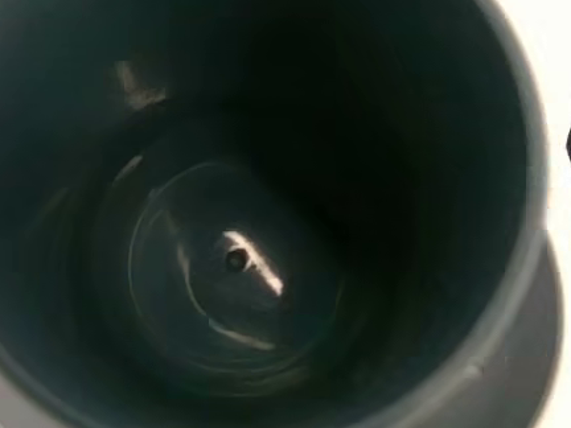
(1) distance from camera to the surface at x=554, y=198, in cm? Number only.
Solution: 21.5
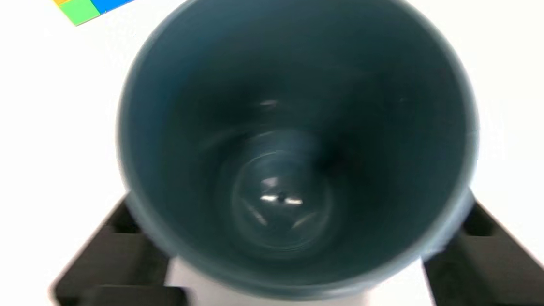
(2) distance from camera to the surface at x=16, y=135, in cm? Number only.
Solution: 17.3
